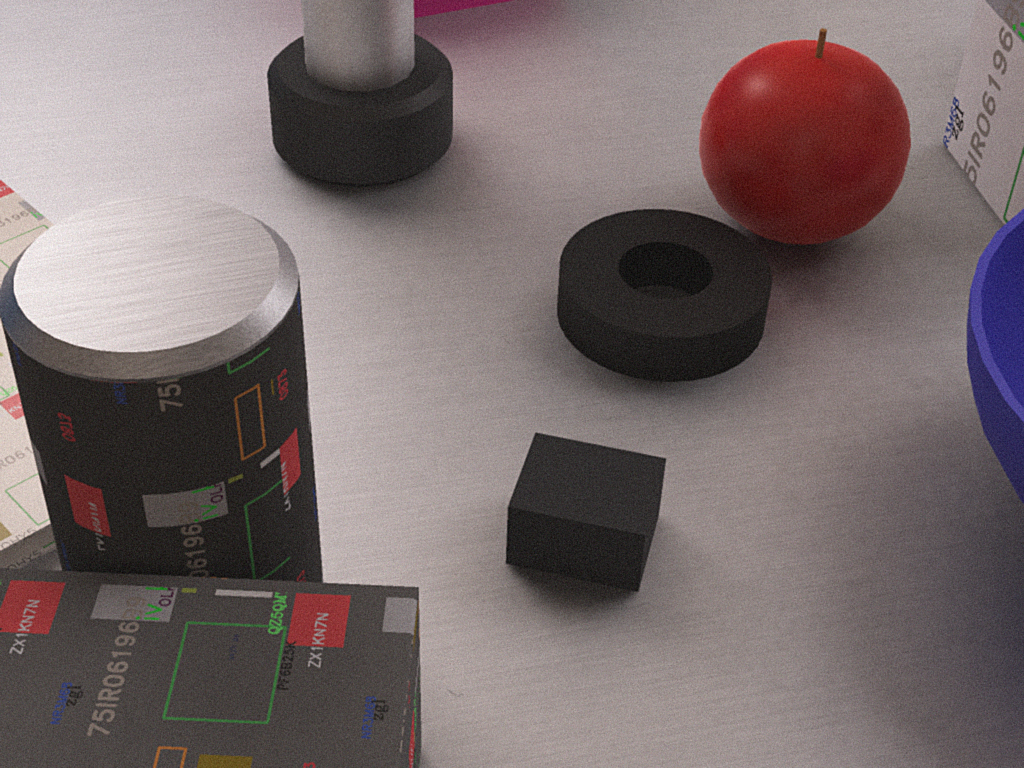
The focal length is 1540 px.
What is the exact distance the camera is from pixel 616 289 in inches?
20.12

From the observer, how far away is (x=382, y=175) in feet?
1.901

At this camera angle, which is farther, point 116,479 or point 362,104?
point 362,104

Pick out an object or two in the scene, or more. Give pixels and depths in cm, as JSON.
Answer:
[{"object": "block", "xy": [585, 511], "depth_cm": 42.7}]

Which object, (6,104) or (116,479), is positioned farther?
(6,104)

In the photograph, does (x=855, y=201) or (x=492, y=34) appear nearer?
(x=855, y=201)

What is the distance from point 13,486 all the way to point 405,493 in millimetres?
114

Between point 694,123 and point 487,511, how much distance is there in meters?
0.236

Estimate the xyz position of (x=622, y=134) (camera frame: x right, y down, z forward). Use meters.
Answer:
(0.044, -0.100, 0.619)

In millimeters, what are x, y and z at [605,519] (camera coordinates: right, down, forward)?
(26, 37, 425)

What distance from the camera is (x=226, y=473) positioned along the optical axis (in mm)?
346

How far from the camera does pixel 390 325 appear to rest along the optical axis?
524 mm

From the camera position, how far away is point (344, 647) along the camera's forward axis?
34.0cm

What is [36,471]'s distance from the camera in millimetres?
452

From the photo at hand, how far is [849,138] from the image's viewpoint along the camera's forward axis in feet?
1.701

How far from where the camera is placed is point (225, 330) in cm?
32.8

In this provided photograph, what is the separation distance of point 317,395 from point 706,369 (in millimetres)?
127

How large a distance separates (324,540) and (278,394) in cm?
11.0
